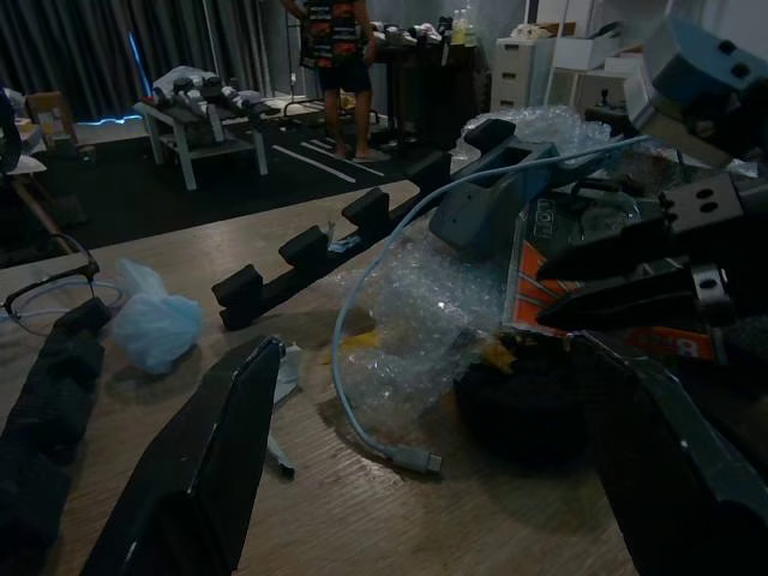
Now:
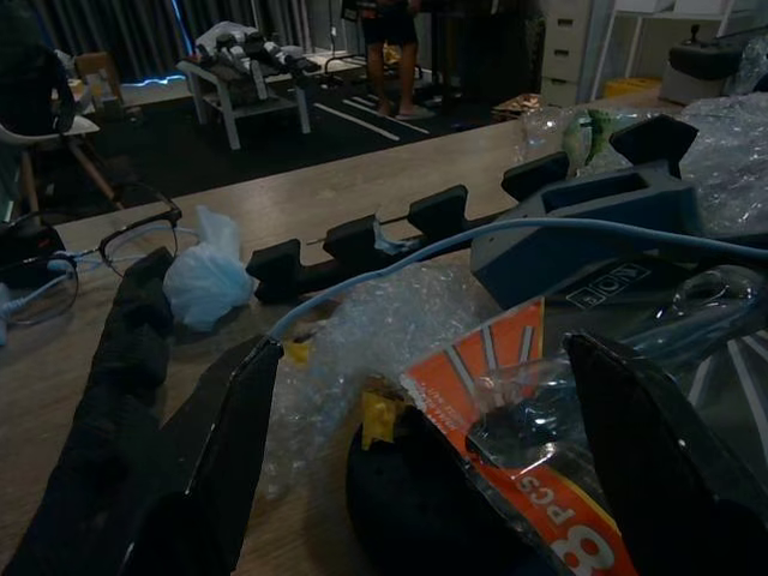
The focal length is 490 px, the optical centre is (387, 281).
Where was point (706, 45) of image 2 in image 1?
[614, 107]
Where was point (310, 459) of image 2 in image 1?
hidden
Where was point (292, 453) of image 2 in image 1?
hidden
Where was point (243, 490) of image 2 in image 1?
on the gripper
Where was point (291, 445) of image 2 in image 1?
hidden
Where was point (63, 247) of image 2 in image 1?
out of view
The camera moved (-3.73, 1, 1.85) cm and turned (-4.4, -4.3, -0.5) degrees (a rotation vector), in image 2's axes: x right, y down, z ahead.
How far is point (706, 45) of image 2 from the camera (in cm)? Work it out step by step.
Match in image 1: (614, 107)
Lens distortion: small
With the camera's turn undone = (614, 107) rotated by (4.4, 4.3, 0.5) degrees = (670, 58)
Shift in x = 670 - 706 = -36 px
Pixels from centre = 670 - 387 = 283 px
Depth = (focal length * move right - pixels from centre * move ahead) / shift = (490 * (-3.73) - 283 * 1.85) / (-36) = (-1827.7 - 523.55) / (-36) = -2351.25 / (-36) = 65.3 cm
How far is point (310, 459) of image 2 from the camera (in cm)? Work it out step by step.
Match in image 1: hidden, so can't triangulate
Estimated depth ~ 20.3 cm
